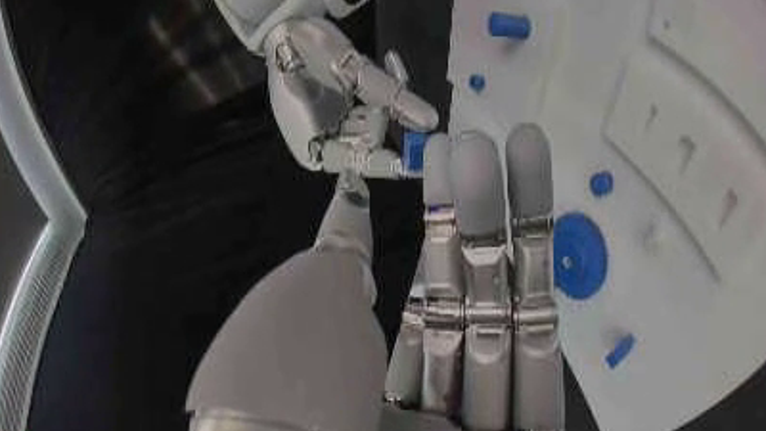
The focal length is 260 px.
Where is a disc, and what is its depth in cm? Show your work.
Pixel: (583, 259)
Edges: (581, 213), (581, 299)
Size in pixels = 299 - 213 = 86 px
True size ≈ 5.7 cm
Depth = focal length × true size / size in pixels = 260 × 5.7 / 86 = 17.2 cm
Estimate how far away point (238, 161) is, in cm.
133.5
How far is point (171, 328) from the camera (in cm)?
75.3
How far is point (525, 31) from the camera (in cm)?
16.1
